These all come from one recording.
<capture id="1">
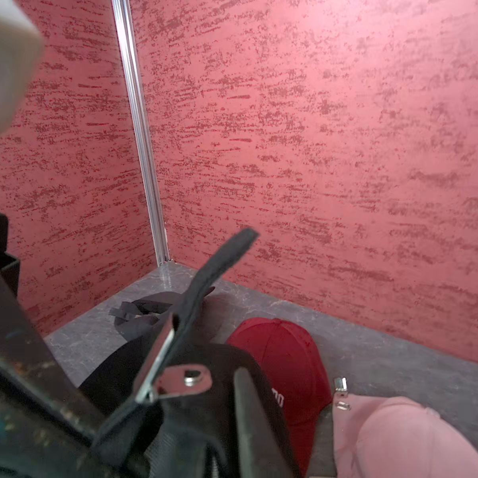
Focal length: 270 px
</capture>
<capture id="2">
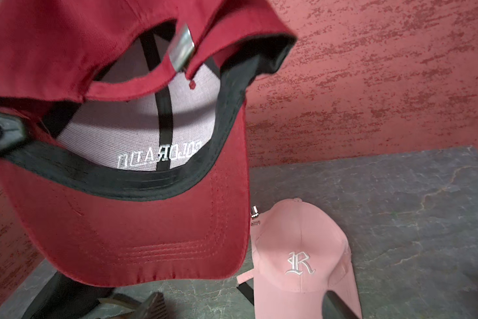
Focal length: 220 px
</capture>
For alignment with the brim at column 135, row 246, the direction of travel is left.
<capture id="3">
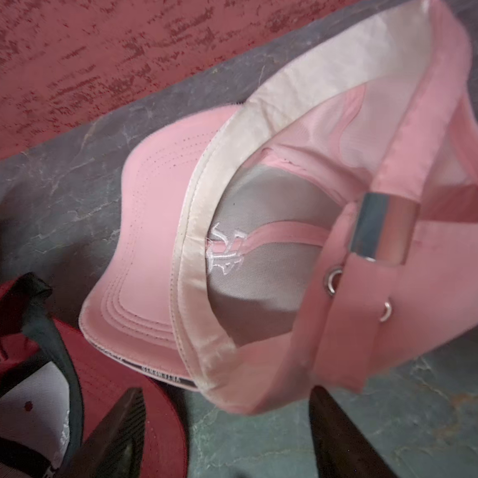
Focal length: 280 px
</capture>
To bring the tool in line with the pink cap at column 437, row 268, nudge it right.
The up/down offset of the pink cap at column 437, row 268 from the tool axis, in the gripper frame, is 40 mm up.
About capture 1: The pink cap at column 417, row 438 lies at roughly 332 mm from the camera.
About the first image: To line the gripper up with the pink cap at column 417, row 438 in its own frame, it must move 272 mm down.
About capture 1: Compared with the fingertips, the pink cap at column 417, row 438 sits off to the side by 238 mm to the right.
